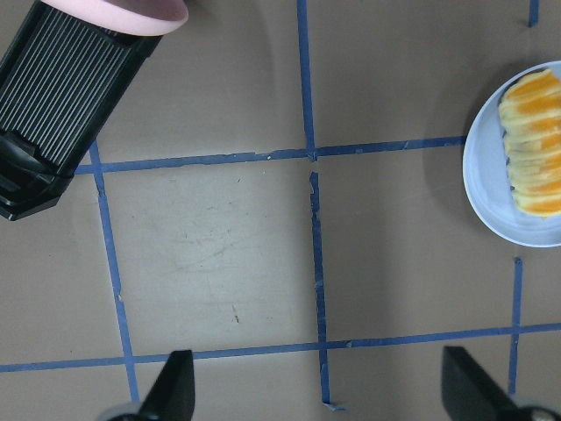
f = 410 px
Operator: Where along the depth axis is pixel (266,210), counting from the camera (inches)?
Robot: Around 18.2 in
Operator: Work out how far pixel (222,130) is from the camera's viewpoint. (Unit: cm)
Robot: Around 44.1 cm
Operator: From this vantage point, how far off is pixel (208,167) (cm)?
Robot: Around 44.9 cm
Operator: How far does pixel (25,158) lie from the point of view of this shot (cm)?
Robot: Around 42.1 cm
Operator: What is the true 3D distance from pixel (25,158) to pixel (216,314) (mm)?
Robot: Around 267 mm
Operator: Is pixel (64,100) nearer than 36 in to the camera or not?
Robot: Yes
